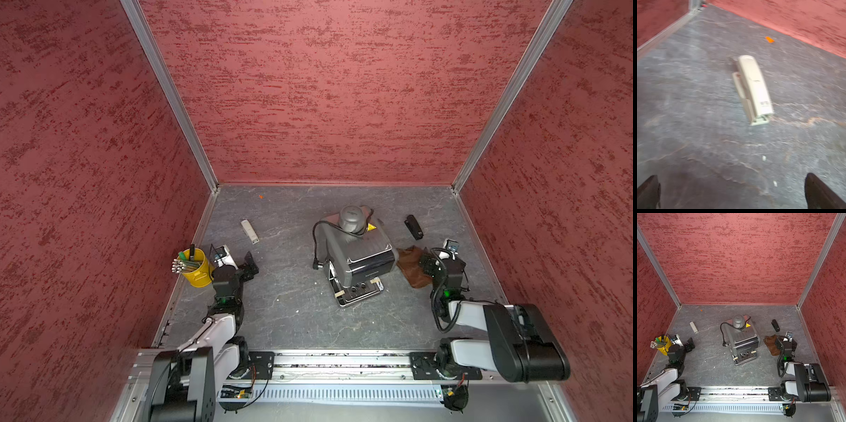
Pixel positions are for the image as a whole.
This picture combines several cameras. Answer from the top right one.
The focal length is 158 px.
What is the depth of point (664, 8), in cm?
39.0
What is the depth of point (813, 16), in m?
0.440
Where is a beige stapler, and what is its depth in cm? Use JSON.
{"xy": [754, 89], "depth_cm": 22.4}
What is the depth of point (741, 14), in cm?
49.8
